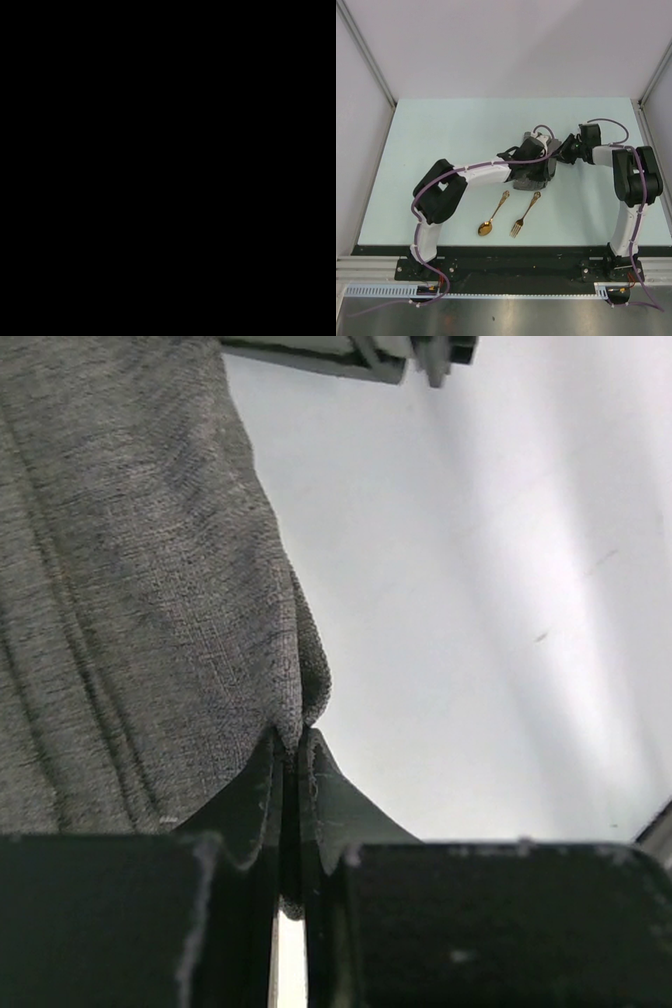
Operator: Out of the spot at pixel column 269, row 926 and the napkin at column 57, row 588, which one is the farther away?
(A) the napkin at column 57, row 588 (B) the spot at pixel column 269, row 926
Robot: (A)
Operator: Measure how much further back the spot at pixel column 474, row 441 is relative to the spot at pixel column 322, row 531.
(A) 3 cm (B) 5 cm
Robot: (A)
Operator: What's the camera depth reading for the spot at pixel column 477, row 744?
(A) 26 cm (B) 48 cm
Robot: (A)
Operator: depth of the spot at pixel column 431, row 674
(A) 62 cm (B) 24 cm (C) 38 cm
Robot: (B)
Operator: Please report the distance between the lens and the spot at pixel column 288, row 405.
(A) 8 cm (B) 18 cm
Robot: (B)
Operator: Is the spot at pixel column 563, row 714 more than 12 cm from where the picture was taken?
(A) Yes (B) No
Robot: (A)
Operator: Say how far the napkin at column 57, row 588 is from the spot at pixel column 322, row 531.
(A) 13 cm (B) 19 cm (C) 7 cm (D) 9 cm
Robot: (D)
Operator: The spot at pixel column 431, row 674 to the spot at pixel column 269, row 926, how far?
(A) 19 cm (B) 11 cm (C) 6 cm (D) 3 cm
Robot: (A)
